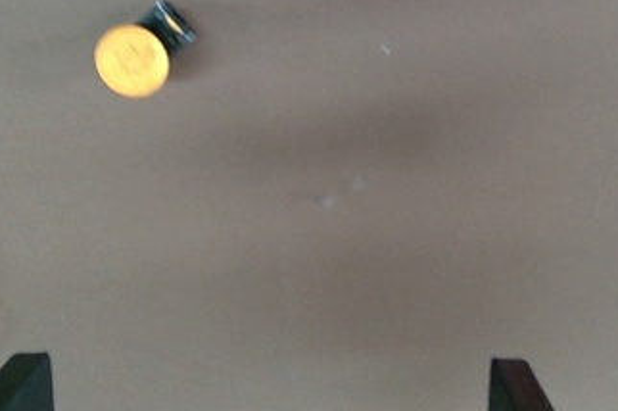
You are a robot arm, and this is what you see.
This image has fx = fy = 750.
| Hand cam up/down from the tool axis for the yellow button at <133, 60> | up |
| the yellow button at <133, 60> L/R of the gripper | left |
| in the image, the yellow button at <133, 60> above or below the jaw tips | above |
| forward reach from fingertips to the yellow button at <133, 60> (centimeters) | 24.7 |
